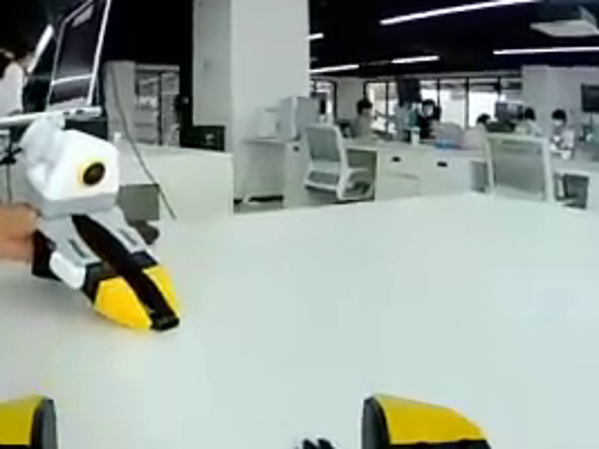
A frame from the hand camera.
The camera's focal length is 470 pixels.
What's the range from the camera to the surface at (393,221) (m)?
Roughly 0.832 metres from the viewpoint.

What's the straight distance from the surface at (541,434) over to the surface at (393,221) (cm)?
Around 61.8 centimetres.

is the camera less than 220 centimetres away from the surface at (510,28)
No

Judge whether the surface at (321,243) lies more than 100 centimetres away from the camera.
No

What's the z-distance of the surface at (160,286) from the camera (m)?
Depth: 0.387 metres.

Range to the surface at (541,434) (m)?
Estimated at 0.227 metres.

